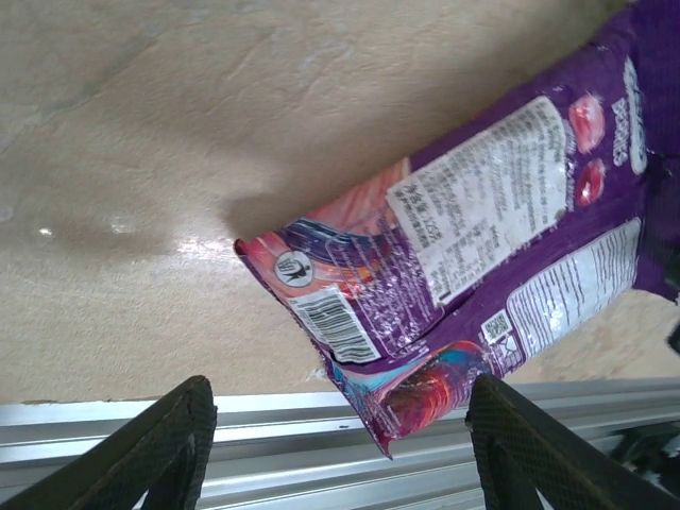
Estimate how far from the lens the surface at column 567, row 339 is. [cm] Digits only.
25.1
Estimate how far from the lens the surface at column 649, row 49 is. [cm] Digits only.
12.9
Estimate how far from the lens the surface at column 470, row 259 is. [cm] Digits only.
13.6
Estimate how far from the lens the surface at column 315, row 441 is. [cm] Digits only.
19.7
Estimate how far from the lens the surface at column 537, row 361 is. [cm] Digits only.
24.8
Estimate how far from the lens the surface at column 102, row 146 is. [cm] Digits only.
10.6
